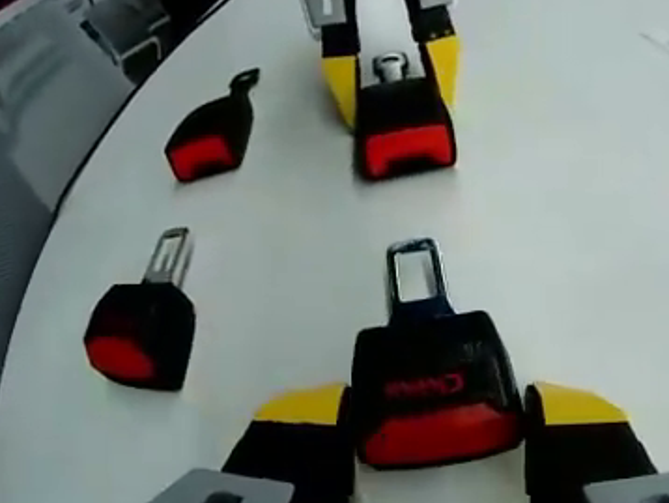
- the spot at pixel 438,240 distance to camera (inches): 6.6
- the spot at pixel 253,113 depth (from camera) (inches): 11.3
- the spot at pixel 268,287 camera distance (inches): 7.0
